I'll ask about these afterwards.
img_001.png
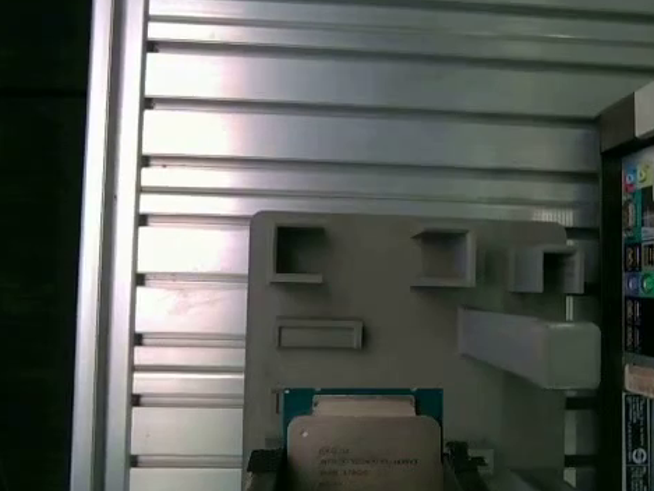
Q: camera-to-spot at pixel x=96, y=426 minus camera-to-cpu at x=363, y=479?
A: Along the optical axis, the spot at pixel x=96, y=426 is offset behind the cpu at x=363, y=479 by 212 mm.
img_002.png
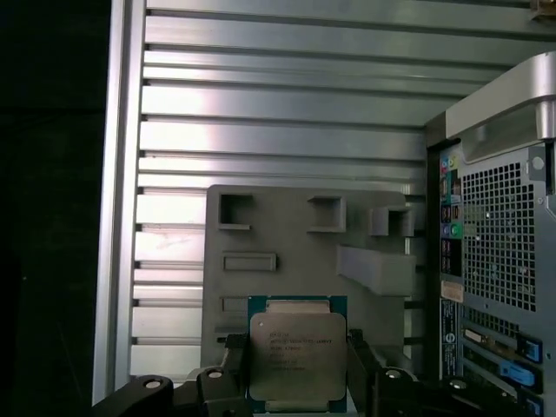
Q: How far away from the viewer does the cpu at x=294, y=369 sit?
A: The cpu at x=294, y=369 sits 149 mm from the camera.
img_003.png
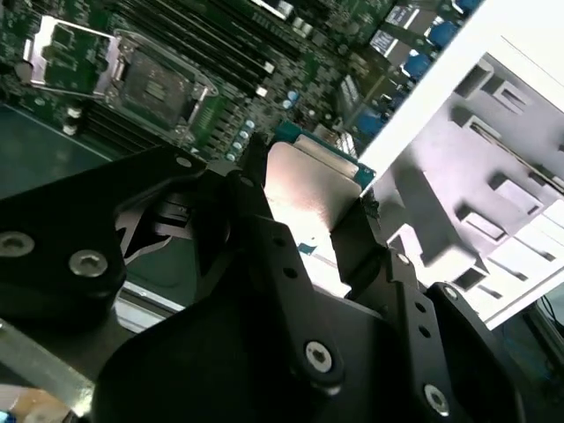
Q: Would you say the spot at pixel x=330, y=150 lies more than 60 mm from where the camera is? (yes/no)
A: yes
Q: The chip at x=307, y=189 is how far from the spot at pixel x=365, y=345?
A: The chip at x=307, y=189 lies at a distance from the spot at pixel x=365, y=345 of about 78 mm.
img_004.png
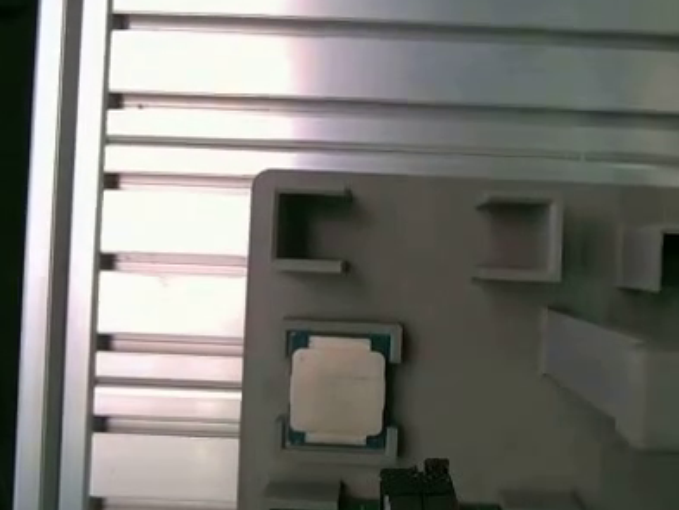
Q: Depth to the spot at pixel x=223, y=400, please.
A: From the lens, the spot at pixel x=223, y=400 is about 342 mm away.
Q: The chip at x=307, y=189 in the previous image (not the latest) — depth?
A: The z-distance from the camera to the chip at x=307, y=189 in the previous image (not the latest) is 144 mm.
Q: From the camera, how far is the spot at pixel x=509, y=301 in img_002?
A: Measured from the camera, the spot at pixel x=509, y=301 in img_002 is 274 mm away.
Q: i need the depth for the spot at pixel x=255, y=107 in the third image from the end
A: The distance between the camera and the spot at pixel x=255, y=107 in the third image from the end comes out to 383 mm.
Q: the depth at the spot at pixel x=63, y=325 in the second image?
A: The camera is separated from the spot at pixel x=63, y=325 in the second image by 1166 mm.
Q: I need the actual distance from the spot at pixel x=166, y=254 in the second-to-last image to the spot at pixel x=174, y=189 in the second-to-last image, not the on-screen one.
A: The straight-line distance between the spot at pixel x=166, y=254 in the second-to-last image and the spot at pixel x=174, y=189 in the second-to-last image is 226 mm.
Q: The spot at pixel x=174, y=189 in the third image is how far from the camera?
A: Measured from the camera, the spot at pixel x=174, y=189 in the third image is 100 mm away.
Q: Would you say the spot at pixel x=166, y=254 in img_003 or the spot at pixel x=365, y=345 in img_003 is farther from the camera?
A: Comparing the spot at pixel x=365, y=345 in img_003 and the spot at pixel x=166, y=254 in img_003, the more distant object is the spot at pixel x=166, y=254 in img_003.
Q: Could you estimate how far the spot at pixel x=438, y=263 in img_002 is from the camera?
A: The range from the camera to the spot at pixel x=438, y=263 in img_002 is 371 mm.
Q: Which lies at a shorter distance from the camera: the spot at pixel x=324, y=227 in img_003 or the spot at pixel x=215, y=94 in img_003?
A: Measured from the camera, the closer of the spot at pixel x=324, y=227 in img_003 and the spot at pixel x=215, y=94 in img_003 is the spot at pixel x=324, y=227 in img_003.
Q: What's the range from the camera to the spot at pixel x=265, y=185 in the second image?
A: From where the picture was taken, the spot at pixel x=265, y=185 in the second image is about 380 mm away.
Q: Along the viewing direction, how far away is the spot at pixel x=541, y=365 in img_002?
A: Looking through the camera, the spot at pixel x=541, y=365 in img_002 is about 237 mm away.
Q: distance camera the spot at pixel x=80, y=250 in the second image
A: The spot at pixel x=80, y=250 in the second image has a depth from the camera of 1178 mm.
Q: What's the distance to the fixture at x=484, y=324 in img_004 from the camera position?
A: From where the picture was taken, the fixture at x=484, y=324 in img_004 is about 327 mm away.
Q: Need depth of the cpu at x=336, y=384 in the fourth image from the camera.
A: The depth of the cpu at x=336, y=384 in the fourth image is 317 mm.
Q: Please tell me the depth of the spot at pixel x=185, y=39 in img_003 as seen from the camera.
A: The spot at pixel x=185, y=39 in img_003 sits 306 mm from the camera.
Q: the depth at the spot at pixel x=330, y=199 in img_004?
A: Relative to the camera, the spot at pixel x=330, y=199 in img_004 sits at a depth of 331 mm.
